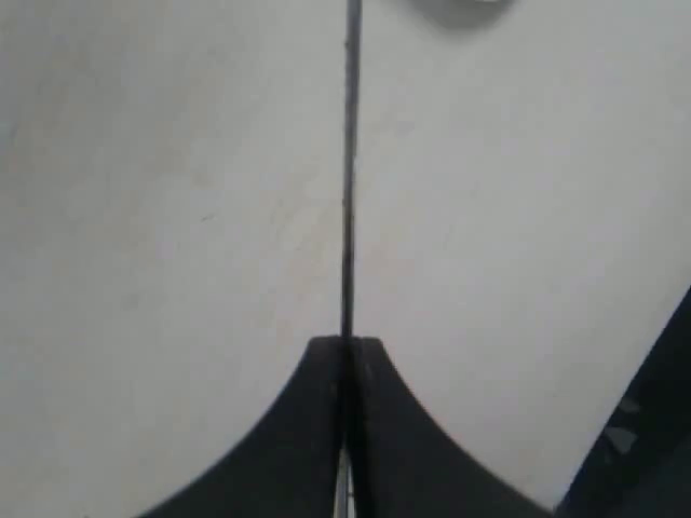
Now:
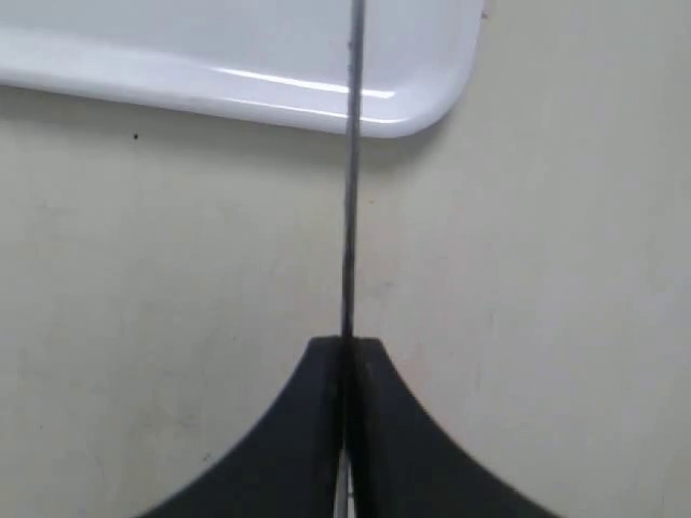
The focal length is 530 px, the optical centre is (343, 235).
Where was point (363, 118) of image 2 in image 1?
out of view
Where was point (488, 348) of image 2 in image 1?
[461, 214]
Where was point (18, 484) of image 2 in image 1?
[19, 189]
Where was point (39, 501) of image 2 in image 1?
[33, 213]
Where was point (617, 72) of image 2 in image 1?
[621, 26]
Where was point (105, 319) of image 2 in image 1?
[159, 66]
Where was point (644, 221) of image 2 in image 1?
[606, 153]
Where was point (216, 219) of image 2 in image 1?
[285, 16]
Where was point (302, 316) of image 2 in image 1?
[326, 130]
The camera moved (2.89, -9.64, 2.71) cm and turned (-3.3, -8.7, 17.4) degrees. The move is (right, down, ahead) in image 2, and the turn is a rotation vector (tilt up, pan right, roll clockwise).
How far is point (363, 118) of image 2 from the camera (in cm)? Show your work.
Same point in image 1: out of view, so can't triangulate
Depth by eye ≈ 19.6 cm
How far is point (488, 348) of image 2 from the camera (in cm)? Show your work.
Same point in image 1: (461, 214)
Lens distortion: small
Corrected for the turn = (461, 214) rotated by (3.3, 8.7, -17.4) degrees = (532, 133)
Disparity in y = 133 - 348 = -215 px
Pixels from centre = 133 - 235 = -102 px
Depth = (focal length · move down - pixels from centre · move ahead) / disparity = (530 · (-9.64) - (-102) · 2.71) / (-215) = (-5109.2 - (-276.42)) / (-215) = -4832.78 / (-215) = 22.5 cm
